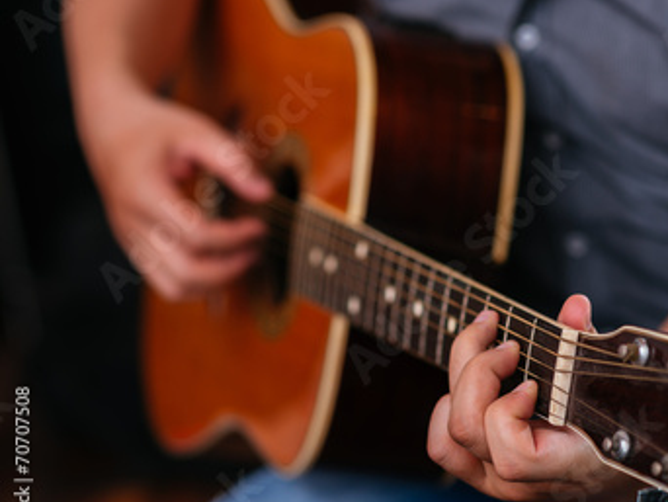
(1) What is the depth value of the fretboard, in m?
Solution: 1.06 m, roughly.
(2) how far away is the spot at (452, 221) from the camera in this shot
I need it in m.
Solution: Estimated at 1.23 m.
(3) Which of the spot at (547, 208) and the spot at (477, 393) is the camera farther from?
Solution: Looks like the spot at (547, 208).
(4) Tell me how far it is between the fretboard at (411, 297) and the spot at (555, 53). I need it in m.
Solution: Around 0.32 m.
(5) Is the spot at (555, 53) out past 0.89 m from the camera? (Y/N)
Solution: Y
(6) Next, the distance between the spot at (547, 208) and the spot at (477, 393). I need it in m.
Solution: Roughly 0.39 m.
